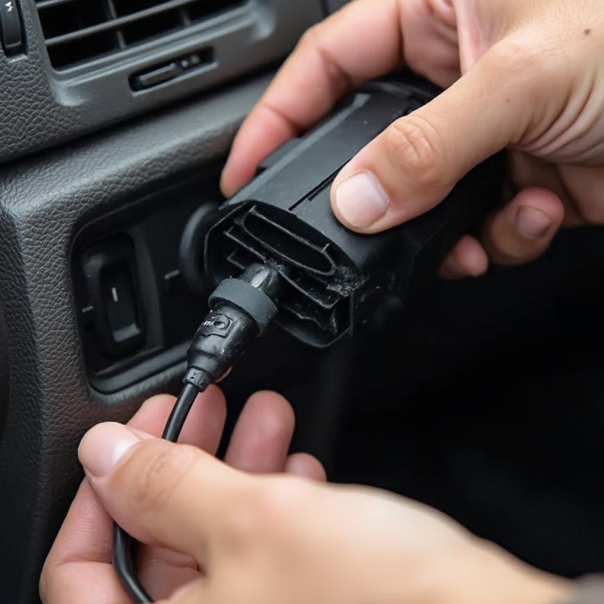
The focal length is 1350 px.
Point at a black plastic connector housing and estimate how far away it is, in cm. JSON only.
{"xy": [316, 236], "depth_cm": 40.9}
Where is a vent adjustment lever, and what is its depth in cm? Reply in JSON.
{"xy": [5, 8], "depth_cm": 41.5}
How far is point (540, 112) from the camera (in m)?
0.439
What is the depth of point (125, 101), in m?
0.448
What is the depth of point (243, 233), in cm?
42.4
